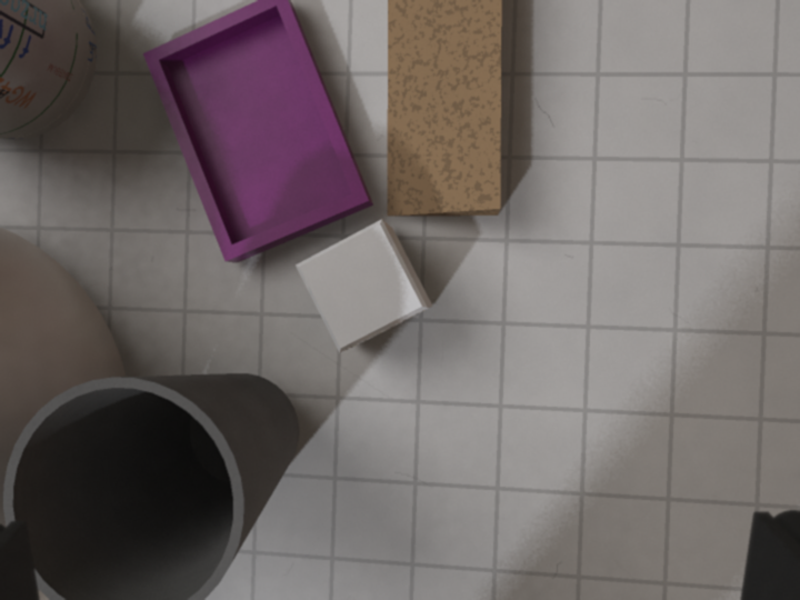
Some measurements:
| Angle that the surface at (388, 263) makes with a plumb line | 90 deg |
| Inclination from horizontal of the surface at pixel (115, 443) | 84 deg |
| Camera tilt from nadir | 6 deg |
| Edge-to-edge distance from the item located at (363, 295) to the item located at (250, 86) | 0.5 in |
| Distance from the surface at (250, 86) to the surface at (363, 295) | 4.3 in |
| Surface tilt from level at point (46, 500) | 84 deg |
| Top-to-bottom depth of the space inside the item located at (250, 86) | 0.4 in |
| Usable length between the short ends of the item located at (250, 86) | 3.3 in |
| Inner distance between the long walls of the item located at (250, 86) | 2.2 in |
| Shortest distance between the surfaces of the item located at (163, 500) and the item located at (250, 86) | 1.8 in |
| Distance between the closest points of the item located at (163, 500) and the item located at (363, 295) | 1.3 in |
